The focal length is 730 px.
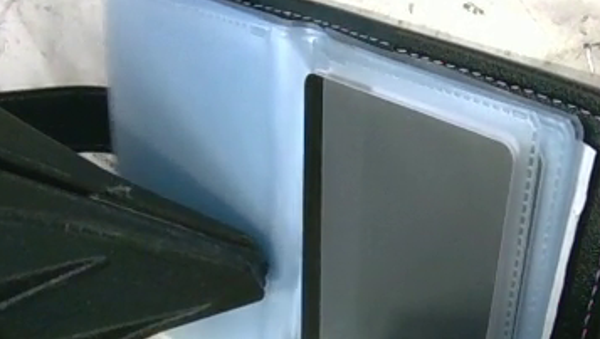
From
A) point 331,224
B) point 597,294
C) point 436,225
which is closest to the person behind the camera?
point 597,294

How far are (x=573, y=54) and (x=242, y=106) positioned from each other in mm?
81

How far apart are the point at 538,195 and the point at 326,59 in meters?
0.055

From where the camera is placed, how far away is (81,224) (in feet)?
0.538

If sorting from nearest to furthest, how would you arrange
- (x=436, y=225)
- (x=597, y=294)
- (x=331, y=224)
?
(x=597, y=294) < (x=436, y=225) < (x=331, y=224)

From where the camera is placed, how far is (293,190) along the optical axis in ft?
0.562

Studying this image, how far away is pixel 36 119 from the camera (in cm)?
22.0

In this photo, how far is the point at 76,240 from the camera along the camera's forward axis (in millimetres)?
166

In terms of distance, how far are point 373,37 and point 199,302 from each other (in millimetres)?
75

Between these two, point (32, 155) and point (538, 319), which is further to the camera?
point (32, 155)

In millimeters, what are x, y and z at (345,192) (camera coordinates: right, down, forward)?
(10, 5, 161)

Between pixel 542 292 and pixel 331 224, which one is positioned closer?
pixel 542 292

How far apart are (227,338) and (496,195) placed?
0.103 m

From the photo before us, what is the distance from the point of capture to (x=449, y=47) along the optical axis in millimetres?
137

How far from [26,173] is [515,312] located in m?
0.111

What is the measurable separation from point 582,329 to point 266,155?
0.084m

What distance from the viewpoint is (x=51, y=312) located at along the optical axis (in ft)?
0.585

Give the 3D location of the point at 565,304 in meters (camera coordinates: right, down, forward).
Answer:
(0.048, 0.024, 0.124)

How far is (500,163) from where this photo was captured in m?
0.128

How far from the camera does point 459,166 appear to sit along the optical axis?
0.445 feet

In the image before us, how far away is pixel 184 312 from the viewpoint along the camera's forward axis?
17.9 cm

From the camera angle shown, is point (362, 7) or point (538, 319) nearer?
point (538, 319)

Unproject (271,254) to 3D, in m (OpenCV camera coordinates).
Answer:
(-0.007, 0.021, 0.182)
